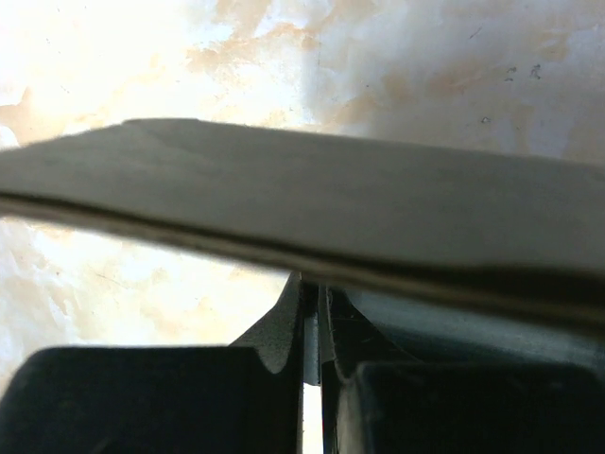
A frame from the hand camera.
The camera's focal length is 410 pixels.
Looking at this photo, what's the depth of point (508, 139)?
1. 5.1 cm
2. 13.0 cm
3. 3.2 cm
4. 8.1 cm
2. 13.0 cm
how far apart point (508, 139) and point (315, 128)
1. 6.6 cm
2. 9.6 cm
1. 6.6 cm
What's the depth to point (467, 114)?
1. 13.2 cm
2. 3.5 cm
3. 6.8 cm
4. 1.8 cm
1. 13.2 cm
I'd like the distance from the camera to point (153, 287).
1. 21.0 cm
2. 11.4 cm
1. 21.0 cm
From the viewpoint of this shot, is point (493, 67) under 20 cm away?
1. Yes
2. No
1. Yes
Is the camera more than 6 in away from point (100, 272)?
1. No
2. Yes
2. Yes
